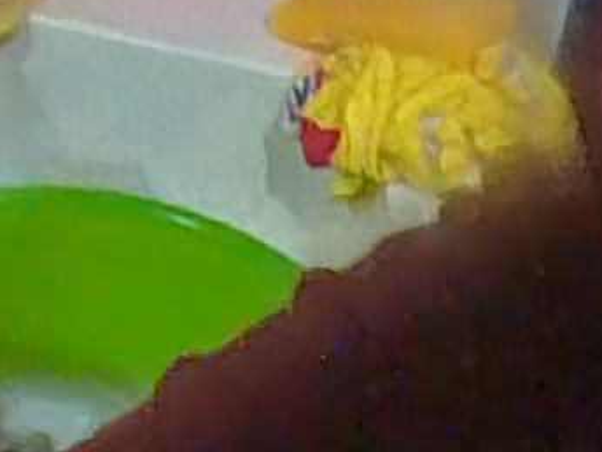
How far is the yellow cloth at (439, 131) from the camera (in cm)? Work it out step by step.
Endpoints: (300, 126), (573, 109)
Real span ≈ 16.0 cm
Span in pixels = √((573 - 300)² + (126 - 109)²) = 274 px
Focal length ≈ 1260 px
Distance = focal length · real span / span in pixels = 1260 · 16.0 / 274 = 73.6 cm
